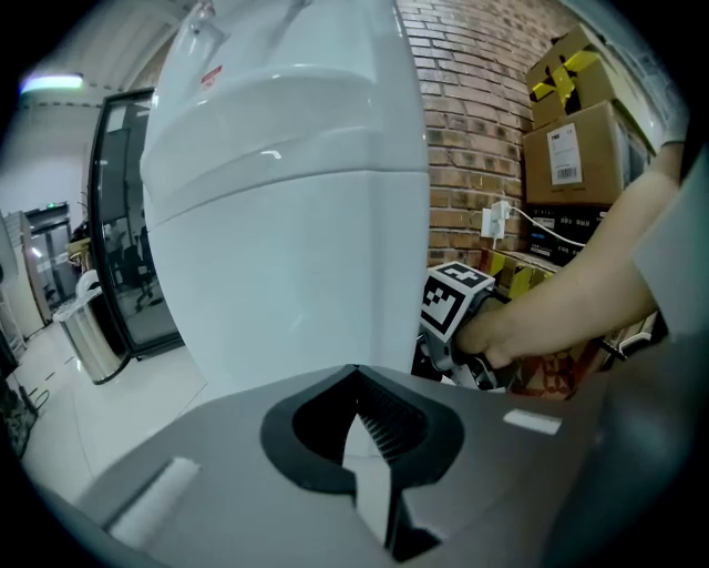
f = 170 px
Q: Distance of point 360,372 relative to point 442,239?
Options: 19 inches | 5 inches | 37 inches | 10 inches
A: 19 inches
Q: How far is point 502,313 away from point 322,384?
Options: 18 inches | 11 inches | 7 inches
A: 7 inches
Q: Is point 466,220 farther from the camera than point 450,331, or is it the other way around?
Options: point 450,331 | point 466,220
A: point 466,220
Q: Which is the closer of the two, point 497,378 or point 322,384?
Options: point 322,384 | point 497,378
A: point 322,384
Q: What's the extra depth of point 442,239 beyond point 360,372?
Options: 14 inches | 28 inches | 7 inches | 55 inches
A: 14 inches
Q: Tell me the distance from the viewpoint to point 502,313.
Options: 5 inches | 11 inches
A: 5 inches
